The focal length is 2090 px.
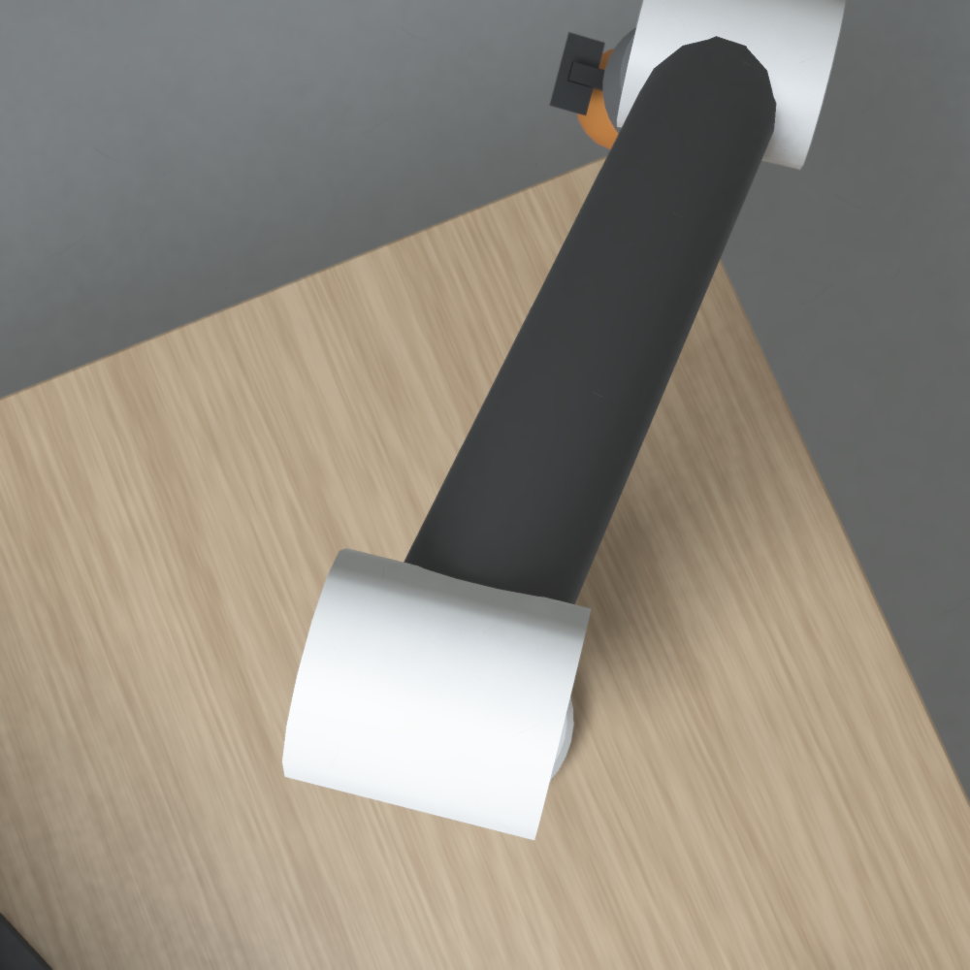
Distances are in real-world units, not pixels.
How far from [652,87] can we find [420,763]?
1.203 ft

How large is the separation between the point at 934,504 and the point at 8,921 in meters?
1.190

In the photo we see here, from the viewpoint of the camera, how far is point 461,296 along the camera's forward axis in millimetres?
1304

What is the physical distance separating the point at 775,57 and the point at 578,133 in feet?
4.249

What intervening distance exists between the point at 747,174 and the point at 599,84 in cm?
23.0

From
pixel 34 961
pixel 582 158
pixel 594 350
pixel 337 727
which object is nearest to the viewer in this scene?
pixel 337 727

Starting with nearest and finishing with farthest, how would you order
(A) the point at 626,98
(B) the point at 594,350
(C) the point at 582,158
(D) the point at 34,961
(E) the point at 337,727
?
(E) the point at 337,727
(B) the point at 594,350
(A) the point at 626,98
(D) the point at 34,961
(C) the point at 582,158

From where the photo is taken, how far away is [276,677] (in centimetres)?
125.8

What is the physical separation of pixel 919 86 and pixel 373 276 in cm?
109.5

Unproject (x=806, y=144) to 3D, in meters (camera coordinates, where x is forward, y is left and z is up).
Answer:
(0.948, -0.146, 0.155)

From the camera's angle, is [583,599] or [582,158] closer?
[583,599]

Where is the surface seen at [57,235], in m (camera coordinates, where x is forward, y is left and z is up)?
(2.197, 0.449, 0.262)

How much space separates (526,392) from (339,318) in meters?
0.535

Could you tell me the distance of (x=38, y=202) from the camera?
2204 mm

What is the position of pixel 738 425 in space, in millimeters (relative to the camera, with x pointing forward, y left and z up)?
(1286, -156, 37)

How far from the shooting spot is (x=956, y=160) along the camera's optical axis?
2203 millimetres

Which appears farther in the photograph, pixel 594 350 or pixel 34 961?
pixel 34 961

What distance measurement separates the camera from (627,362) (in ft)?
2.630

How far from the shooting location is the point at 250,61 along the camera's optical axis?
87.93 inches

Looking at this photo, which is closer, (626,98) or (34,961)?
(626,98)

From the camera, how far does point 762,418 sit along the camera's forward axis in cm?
128.7

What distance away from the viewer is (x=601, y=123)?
46.21 inches

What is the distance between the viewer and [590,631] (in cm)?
126.1
